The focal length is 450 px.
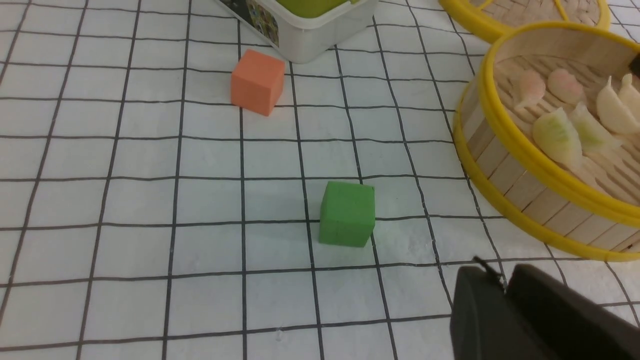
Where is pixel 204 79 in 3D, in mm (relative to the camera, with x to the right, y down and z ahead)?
(-107, -96, 408)

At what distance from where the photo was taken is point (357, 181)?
370 millimetres

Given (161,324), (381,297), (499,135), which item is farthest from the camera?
(499,135)

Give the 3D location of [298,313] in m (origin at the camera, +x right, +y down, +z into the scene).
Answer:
(-0.017, 0.085, 0.301)

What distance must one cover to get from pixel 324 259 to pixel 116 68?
9.87 inches

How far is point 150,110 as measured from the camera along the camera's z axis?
379 mm

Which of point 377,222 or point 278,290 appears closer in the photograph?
point 278,290

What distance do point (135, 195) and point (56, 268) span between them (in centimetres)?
7.0

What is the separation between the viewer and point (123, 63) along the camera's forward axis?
0.404 m

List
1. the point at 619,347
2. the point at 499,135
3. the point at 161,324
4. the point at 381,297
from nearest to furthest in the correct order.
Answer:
the point at 619,347
the point at 161,324
the point at 381,297
the point at 499,135

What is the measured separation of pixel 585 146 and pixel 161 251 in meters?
0.356

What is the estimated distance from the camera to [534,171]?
332mm

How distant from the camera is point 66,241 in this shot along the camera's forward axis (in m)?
0.305

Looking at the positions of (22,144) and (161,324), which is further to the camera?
(22,144)

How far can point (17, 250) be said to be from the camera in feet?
0.973

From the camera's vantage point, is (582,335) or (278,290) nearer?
(582,335)

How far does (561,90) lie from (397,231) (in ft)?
0.714

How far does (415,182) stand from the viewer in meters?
0.379

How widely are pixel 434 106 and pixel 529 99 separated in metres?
0.082

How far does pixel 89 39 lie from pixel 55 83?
0.197ft

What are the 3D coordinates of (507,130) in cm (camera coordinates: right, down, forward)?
(13.9, -4.1, 34.0)

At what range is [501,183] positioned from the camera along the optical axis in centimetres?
36.3

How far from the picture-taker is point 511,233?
36.4cm
